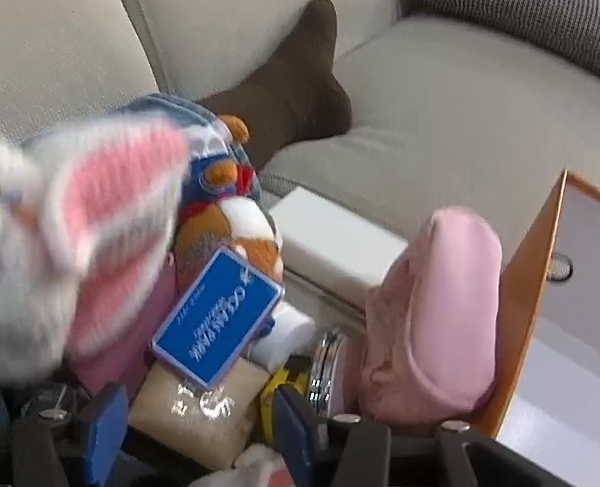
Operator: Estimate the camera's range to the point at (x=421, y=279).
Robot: The distance from the camera to the point at (x=421, y=279) is 19 centimeters.
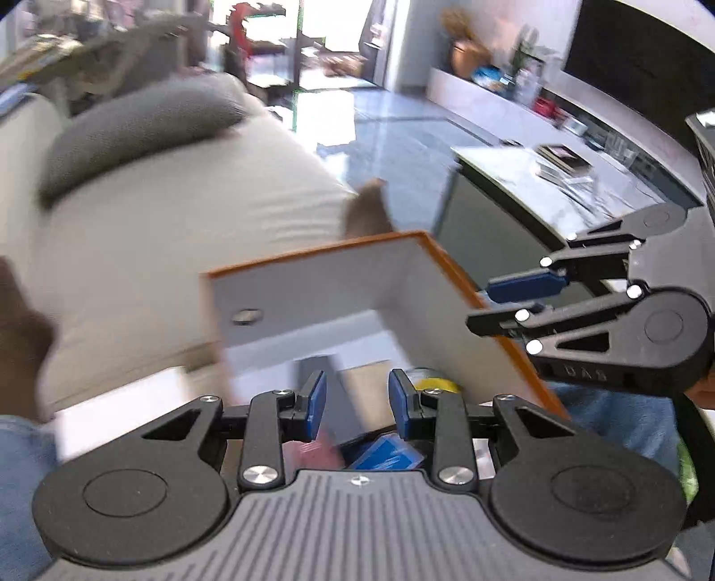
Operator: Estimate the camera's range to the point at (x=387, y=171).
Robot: The distance from the camera to the point at (x=387, y=171) is 158 centimeters.
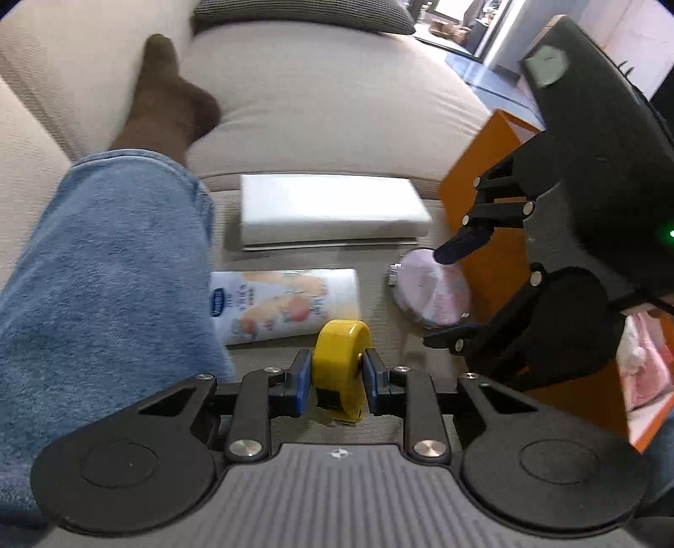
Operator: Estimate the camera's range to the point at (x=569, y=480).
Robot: The distance from the camera to the point at (x=569, y=480) is 4 centimeters.
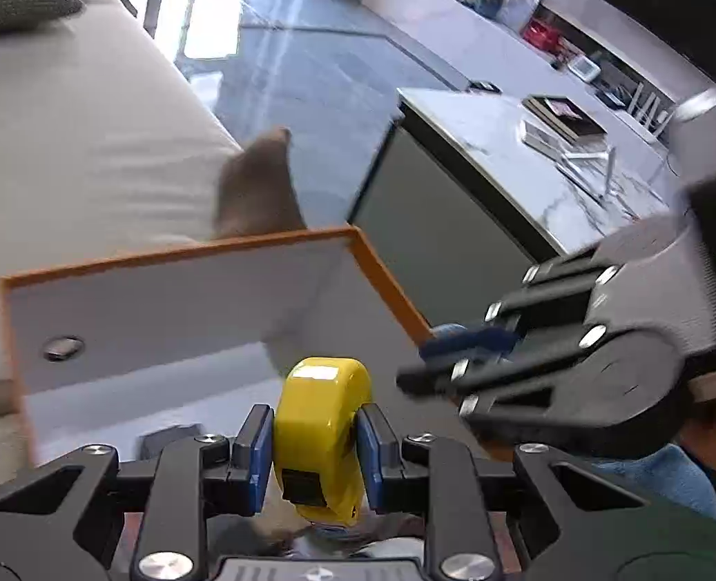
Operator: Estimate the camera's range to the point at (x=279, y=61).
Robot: The distance from the camera to the point at (x=279, y=61) is 182 centimeters.
